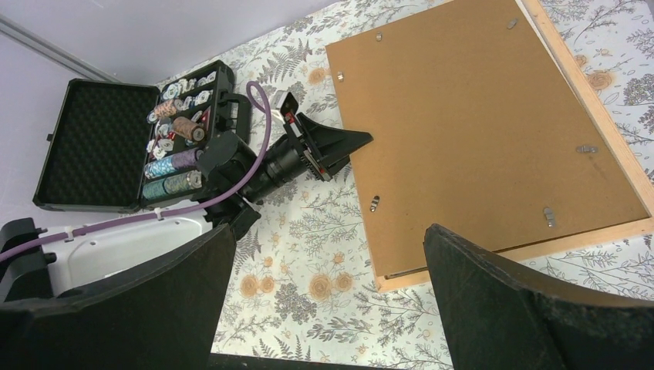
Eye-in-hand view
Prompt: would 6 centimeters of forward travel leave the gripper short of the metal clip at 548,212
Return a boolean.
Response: true

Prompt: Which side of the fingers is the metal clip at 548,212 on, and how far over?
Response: right by 27.2 centimeters

